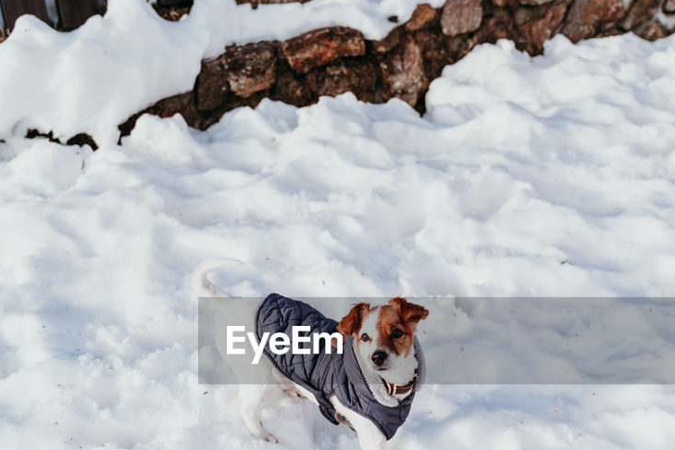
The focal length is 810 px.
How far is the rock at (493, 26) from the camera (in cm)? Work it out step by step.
Opposite edges: (475, 36), (516, 36)
True size: about 24.0 cm
Size in pixels = 516 - 475 = 41 px
Depth = focal length * true size / size in pixels = 810 * 24.0 / 41 = 474.1 cm
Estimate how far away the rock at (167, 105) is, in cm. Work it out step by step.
Opposite edges: (145, 110), (194, 106)
True size: about 25.1 cm
Size in pixels = sqrt((194 - 145)^2 + (110 - 106)^2) = 49 px
Depth = focal length * true size / size in pixels = 810 * 25.1 / 49 = 414.9 cm
